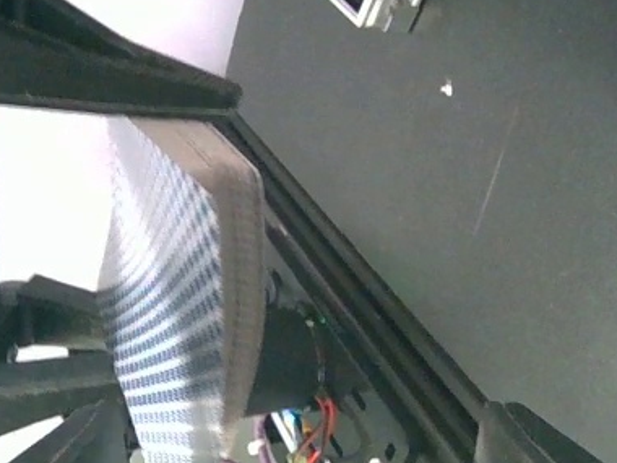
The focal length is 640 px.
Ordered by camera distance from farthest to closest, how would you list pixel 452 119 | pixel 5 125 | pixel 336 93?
pixel 5 125 > pixel 336 93 > pixel 452 119

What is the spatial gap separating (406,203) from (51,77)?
0.248 m

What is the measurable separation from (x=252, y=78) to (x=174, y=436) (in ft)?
1.354

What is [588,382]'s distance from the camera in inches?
10.00

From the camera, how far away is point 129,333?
0.138 meters

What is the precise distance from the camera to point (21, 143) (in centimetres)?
56.9

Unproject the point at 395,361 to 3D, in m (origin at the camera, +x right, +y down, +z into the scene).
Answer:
(0.047, 0.071, 0.351)

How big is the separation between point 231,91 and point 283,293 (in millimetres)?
308

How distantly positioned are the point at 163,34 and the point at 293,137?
7.87 inches

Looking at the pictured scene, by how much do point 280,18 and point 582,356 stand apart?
312 mm

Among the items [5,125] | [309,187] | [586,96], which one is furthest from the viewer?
[5,125]

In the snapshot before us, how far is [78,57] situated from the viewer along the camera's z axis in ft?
0.391

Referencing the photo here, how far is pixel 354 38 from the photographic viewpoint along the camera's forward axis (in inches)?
14.92

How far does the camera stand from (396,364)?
1.150 feet

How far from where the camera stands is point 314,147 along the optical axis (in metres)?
0.420

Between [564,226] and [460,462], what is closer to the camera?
[564,226]

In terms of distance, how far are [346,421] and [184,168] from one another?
0.296 meters

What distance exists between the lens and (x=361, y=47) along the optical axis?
0.374 metres

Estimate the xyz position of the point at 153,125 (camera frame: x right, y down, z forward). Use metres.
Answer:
(-0.031, -0.021, 0.124)

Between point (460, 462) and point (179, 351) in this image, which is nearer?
point (179, 351)

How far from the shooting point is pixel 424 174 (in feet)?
1.088

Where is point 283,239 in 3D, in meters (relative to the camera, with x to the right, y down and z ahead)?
(-0.018, 0.005, 0.443)
